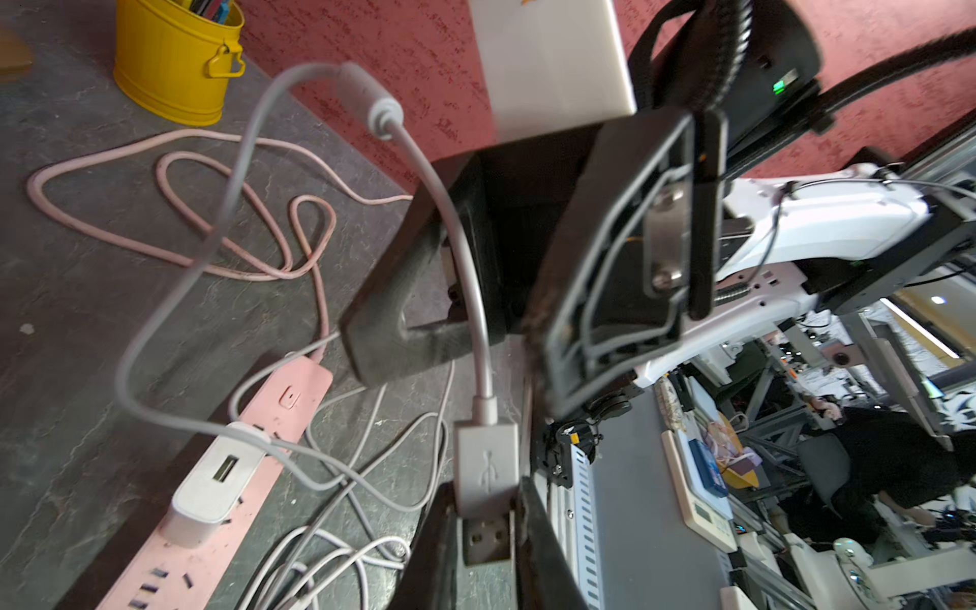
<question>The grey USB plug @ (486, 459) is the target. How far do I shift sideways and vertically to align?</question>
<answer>right 0.0 cm, up 1.5 cm</answer>
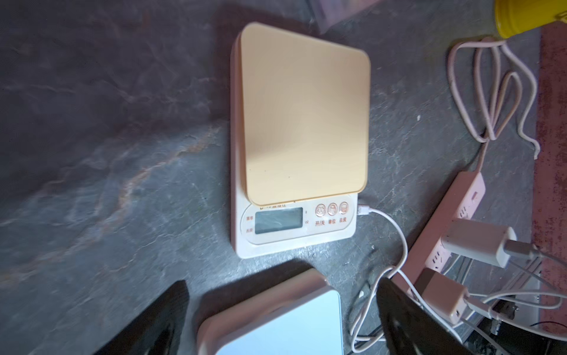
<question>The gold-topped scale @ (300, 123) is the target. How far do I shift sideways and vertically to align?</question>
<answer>right 1.6 cm, up 5.1 cm</answer>
